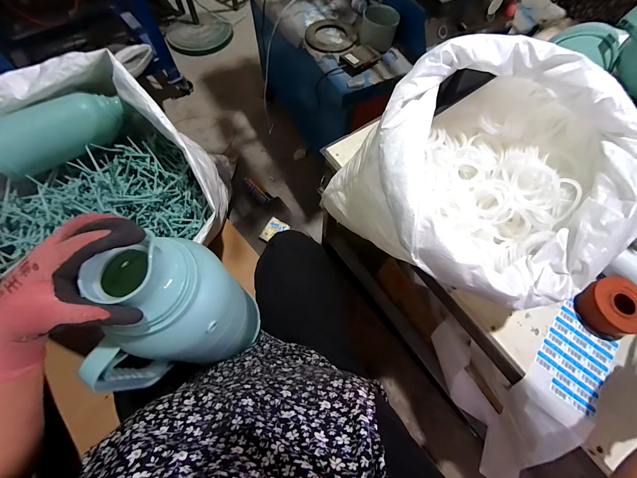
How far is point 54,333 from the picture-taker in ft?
2.434

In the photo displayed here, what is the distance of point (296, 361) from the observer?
0.449 meters

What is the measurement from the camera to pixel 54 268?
244 mm

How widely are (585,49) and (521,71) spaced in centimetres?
38.1

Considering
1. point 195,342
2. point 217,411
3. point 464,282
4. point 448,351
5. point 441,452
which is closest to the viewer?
point 217,411

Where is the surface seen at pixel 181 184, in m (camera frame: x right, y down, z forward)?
(-0.424, -0.169, 0.872)

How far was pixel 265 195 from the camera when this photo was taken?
1.256m

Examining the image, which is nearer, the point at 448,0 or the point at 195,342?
the point at 195,342

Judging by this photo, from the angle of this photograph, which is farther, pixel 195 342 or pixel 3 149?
pixel 3 149

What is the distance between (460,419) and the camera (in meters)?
0.856

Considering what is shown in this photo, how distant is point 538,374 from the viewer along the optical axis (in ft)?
1.605

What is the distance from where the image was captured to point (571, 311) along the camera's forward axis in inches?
21.09

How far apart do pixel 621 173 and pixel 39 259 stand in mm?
677

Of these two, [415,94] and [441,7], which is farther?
[441,7]

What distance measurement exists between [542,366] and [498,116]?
1.420 ft

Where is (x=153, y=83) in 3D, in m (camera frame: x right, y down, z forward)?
(-0.871, -0.820, 1.487)

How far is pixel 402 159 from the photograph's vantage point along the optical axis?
0.388 meters

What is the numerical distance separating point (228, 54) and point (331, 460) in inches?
78.27

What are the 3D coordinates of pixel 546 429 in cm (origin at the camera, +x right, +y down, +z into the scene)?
(38.9, 32.5, 48.2)

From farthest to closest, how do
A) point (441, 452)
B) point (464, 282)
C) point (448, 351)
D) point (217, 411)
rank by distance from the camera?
point (441, 452) → point (448, 351) → point (464, 282) → point (217, 411)

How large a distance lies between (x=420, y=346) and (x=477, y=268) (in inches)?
24.95

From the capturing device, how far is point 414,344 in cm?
92.0

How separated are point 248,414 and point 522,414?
53.2cm
